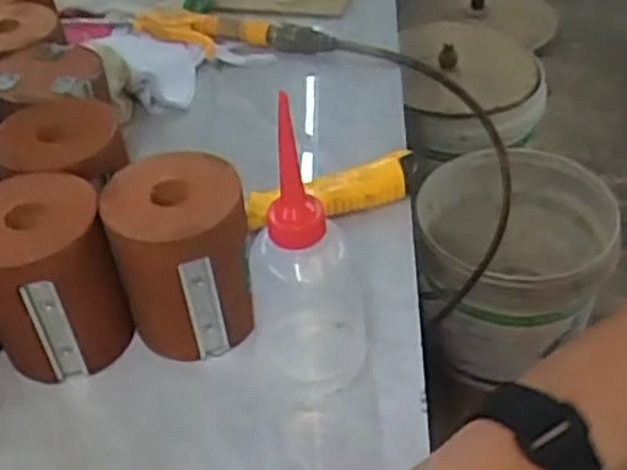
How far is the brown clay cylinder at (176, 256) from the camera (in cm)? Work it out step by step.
Opposite edges: (179, 152), (179, 361)
Physical size ~ 12.4 cm
Size in pixels = 361 - 152 = 209 px
Focal length ~ 810 px
Distance from the camera = focal length * physical size / size in pixels = 810 * 12.4 / 209 = 48.1 cm
